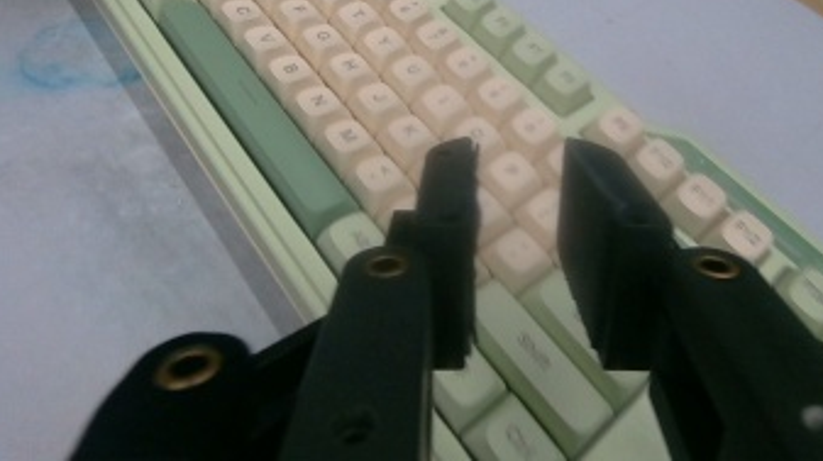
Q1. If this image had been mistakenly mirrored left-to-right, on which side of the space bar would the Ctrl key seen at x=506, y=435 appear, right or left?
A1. Left

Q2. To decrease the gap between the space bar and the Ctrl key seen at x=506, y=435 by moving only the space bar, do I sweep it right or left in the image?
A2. Right

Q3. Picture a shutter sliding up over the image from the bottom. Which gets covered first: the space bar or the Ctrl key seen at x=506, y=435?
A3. The Ctrl key

